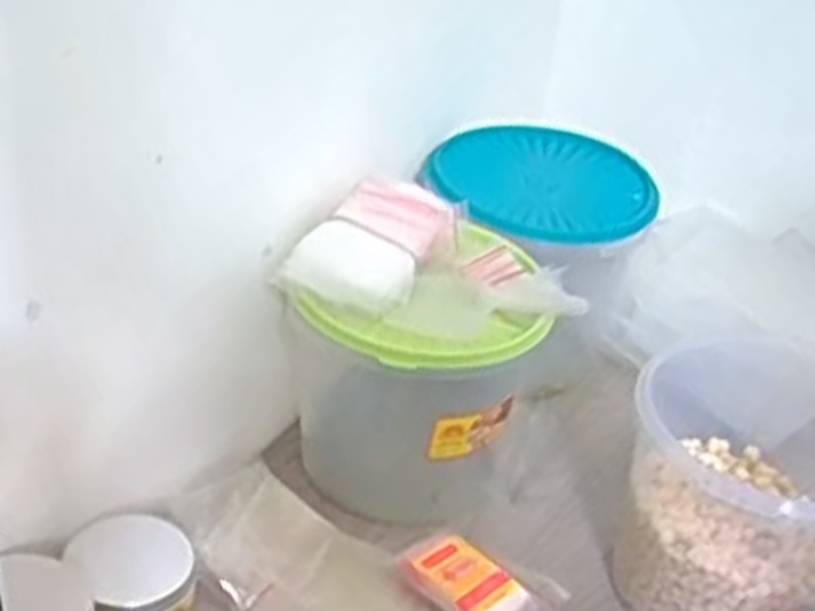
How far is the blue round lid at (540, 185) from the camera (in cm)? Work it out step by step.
Edges: (421, 165), (660, 206)
True size ≈ 22.7 cm
Apparent size = √((660 - 421)² + (206 - 165)²) = 242 px
Focal length ≈ 1190 px
Distance = focal length · true size / apparent size = 1190 · 22.7 / 242 = 111.6 cm
